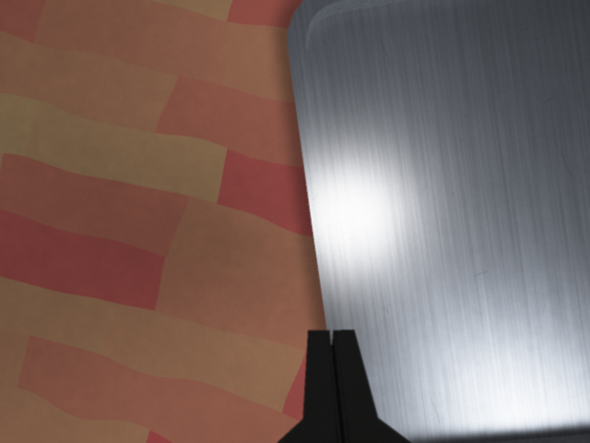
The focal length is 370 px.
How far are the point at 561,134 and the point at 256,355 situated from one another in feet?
0.54

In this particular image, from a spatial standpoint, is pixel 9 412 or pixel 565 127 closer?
pixel 565 127

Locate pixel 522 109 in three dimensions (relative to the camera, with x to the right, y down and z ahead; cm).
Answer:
(9.7, -4.8, 15.6)

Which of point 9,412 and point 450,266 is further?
point 9,412

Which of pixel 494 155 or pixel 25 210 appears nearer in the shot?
pixel 494 155

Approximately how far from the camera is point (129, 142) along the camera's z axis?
17.4 centimetres

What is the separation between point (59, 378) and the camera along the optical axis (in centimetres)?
17.8

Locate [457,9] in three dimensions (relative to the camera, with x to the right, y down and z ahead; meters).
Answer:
(0.070, -0.091, 0.158)

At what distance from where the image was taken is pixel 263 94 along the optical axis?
168 millimetres

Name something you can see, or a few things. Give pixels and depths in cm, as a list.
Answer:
- tray (454, 207): 15.9 cm

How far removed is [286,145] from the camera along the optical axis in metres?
0.17

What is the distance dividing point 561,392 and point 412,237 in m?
0.09

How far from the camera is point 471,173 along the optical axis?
0.16 meters

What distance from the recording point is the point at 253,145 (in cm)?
16.9

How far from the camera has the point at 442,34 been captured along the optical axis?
0.16 meters

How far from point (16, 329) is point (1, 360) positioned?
0.058 feet

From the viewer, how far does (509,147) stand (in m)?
0.16

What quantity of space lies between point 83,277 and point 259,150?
104 mm
